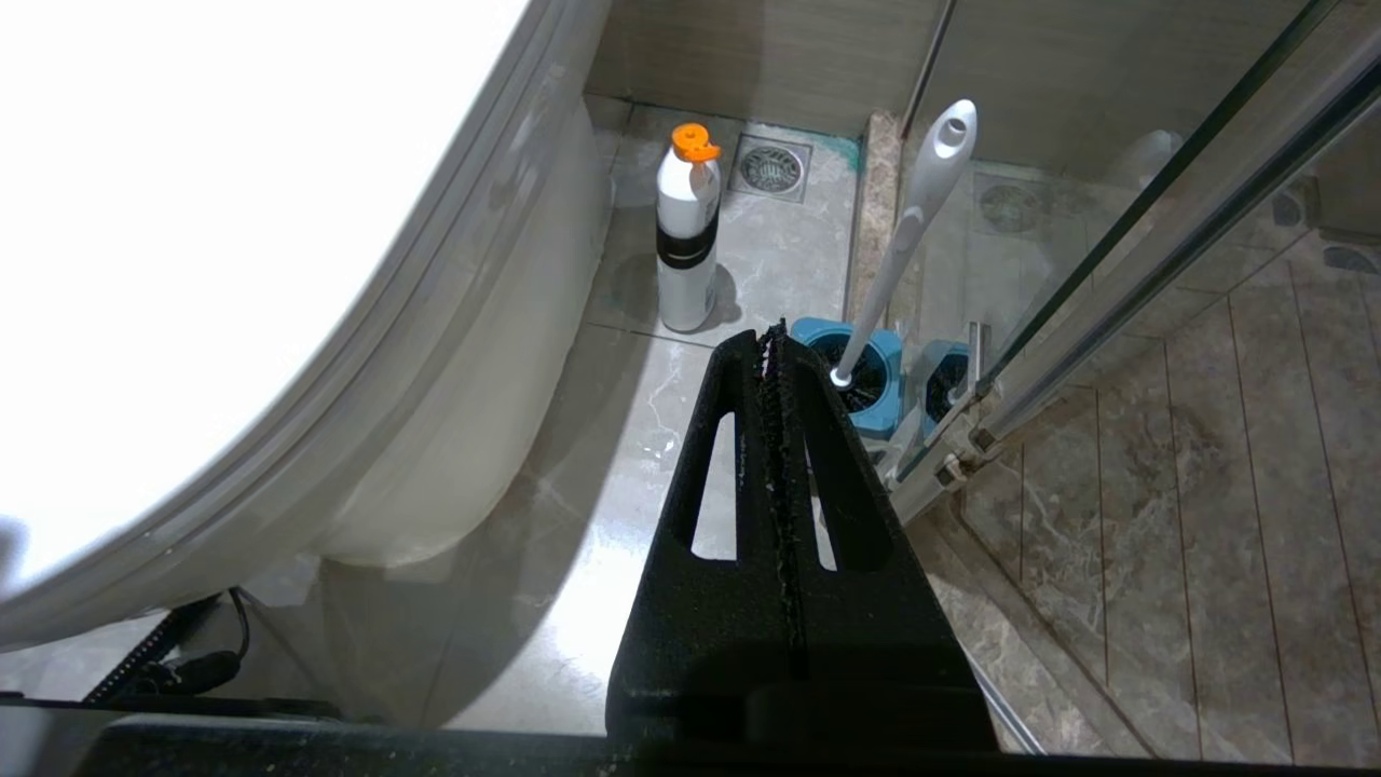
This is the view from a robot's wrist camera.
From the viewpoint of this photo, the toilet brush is forty-two centimetres away.
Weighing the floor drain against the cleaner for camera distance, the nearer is the cleaner.
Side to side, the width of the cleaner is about six centimetres.
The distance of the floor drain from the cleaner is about thirty-one centimetres.
